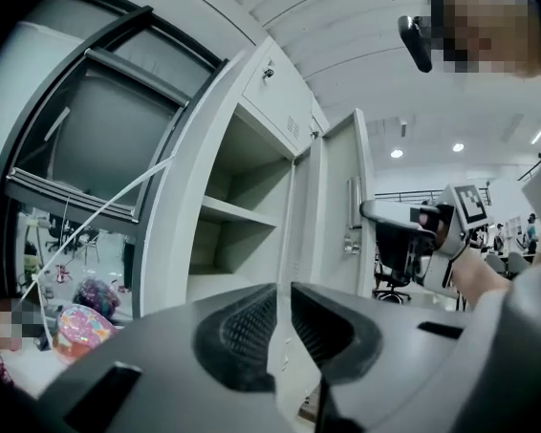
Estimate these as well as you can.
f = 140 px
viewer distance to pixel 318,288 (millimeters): 93
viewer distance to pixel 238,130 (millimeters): 359
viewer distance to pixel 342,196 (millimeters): 244
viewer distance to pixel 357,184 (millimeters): 207
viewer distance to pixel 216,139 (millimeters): 239
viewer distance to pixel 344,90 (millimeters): 1264
